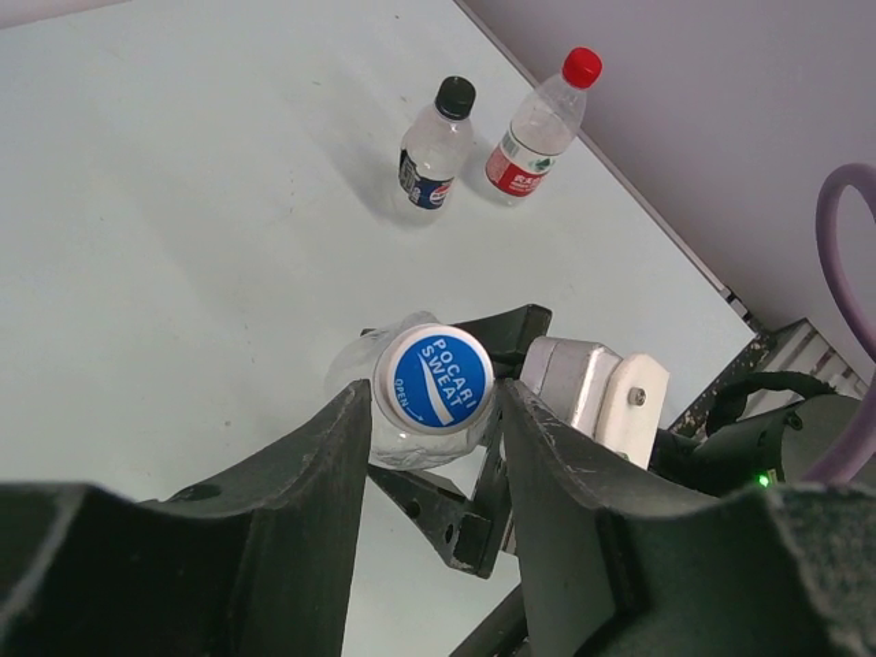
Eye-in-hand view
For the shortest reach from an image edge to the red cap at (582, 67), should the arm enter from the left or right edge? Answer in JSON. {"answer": "right"}
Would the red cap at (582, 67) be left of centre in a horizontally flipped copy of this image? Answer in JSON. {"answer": "yes"}
